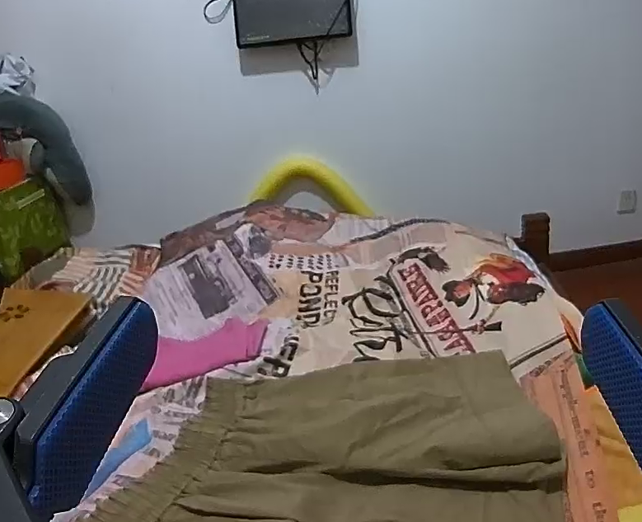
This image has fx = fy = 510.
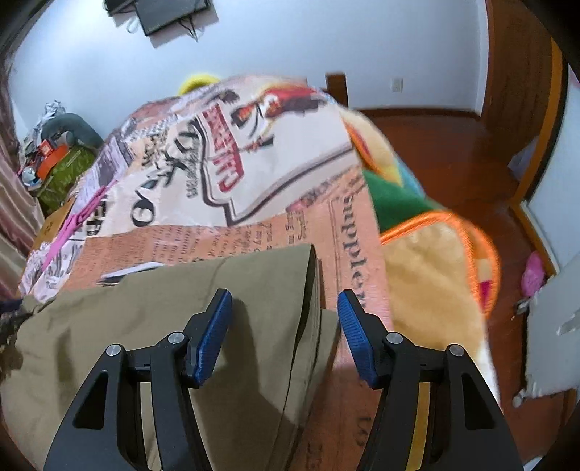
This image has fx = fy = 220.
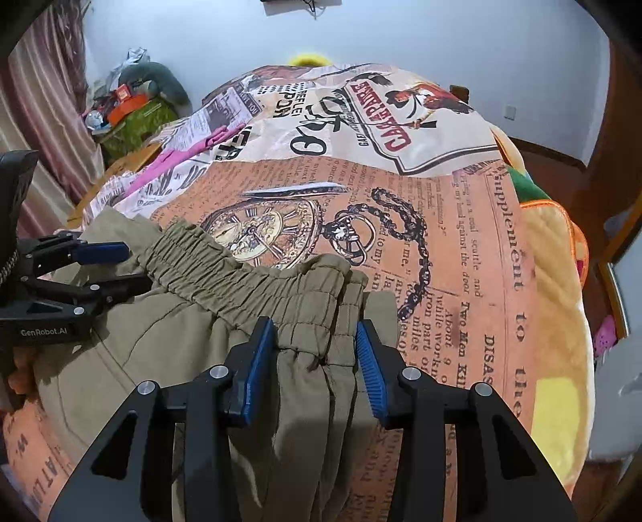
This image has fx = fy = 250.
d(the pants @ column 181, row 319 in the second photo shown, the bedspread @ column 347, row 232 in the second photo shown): 0.4 feet.
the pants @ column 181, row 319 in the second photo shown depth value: 0.4 feet.
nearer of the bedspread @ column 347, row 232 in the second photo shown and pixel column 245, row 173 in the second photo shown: The bedspread @ column 347, row 232 in the second photo shown.
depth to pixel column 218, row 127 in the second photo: 1.1 feet.
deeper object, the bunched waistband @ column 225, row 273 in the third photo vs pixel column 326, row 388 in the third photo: The bunched waistband @ column 225, row 273 in the third photo.
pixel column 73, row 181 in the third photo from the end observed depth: 6.0 feet.
